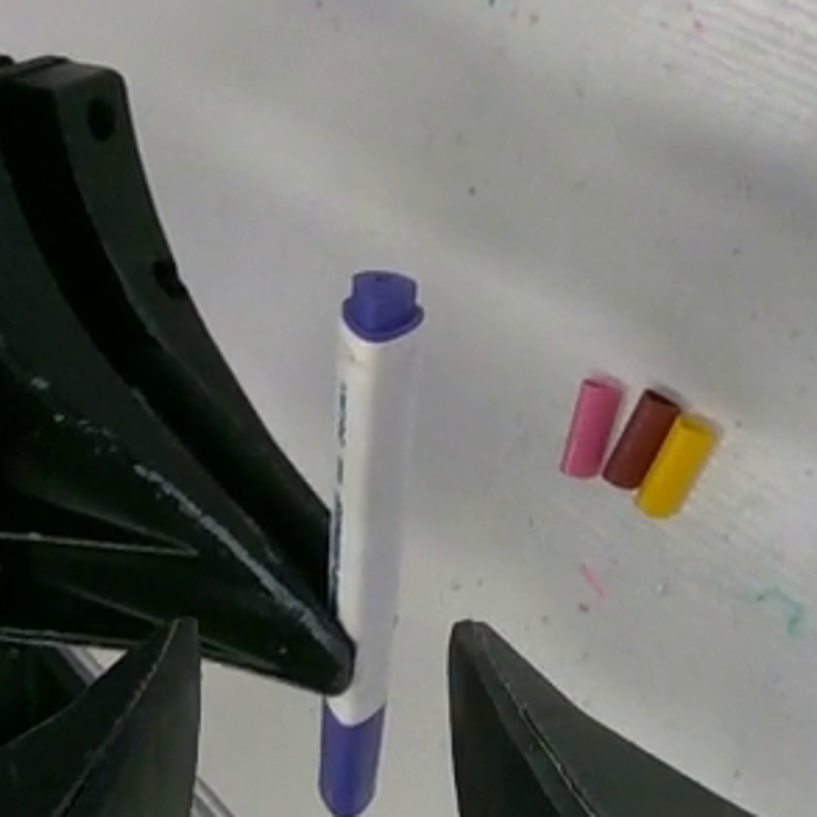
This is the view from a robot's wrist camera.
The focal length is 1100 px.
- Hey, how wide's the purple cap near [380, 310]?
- 0.4 in.
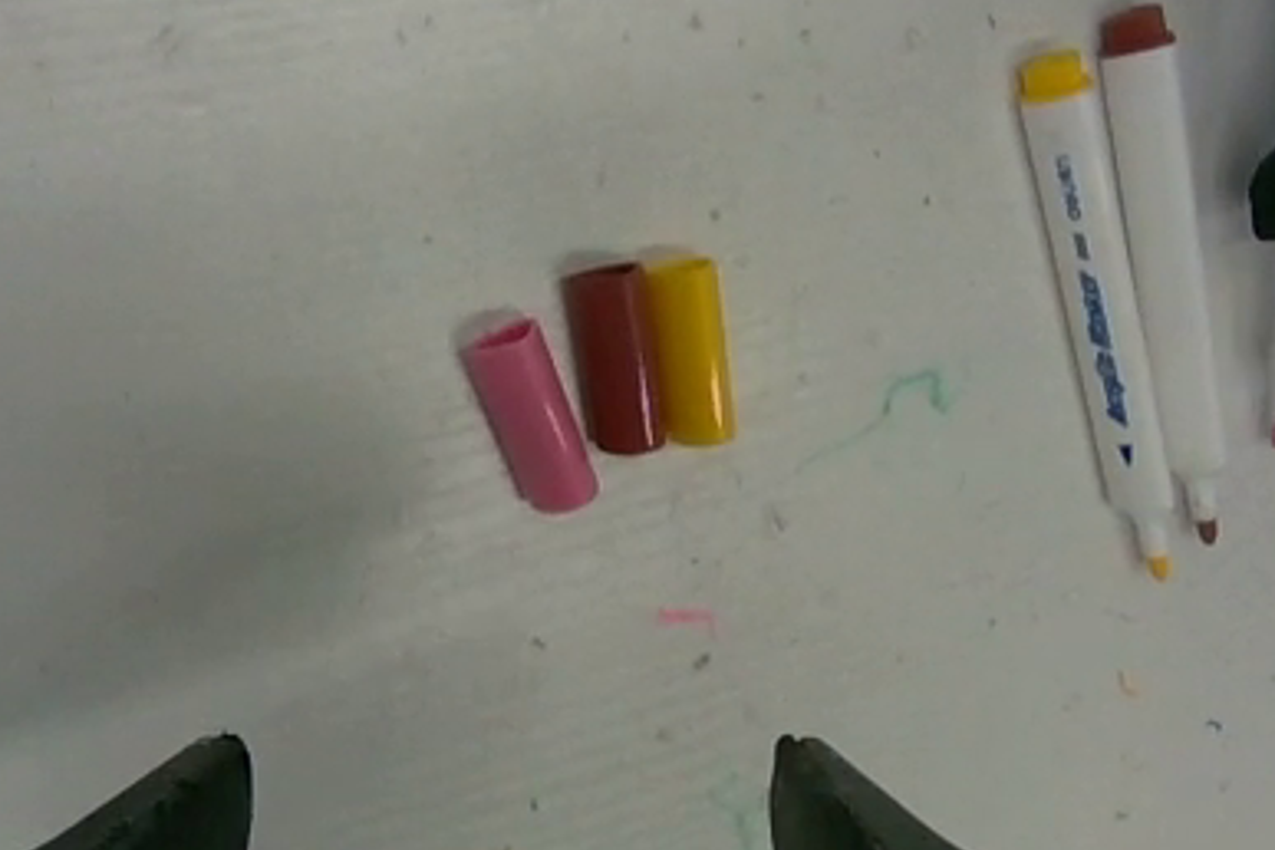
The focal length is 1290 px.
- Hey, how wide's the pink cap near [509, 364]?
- 0.5 in.
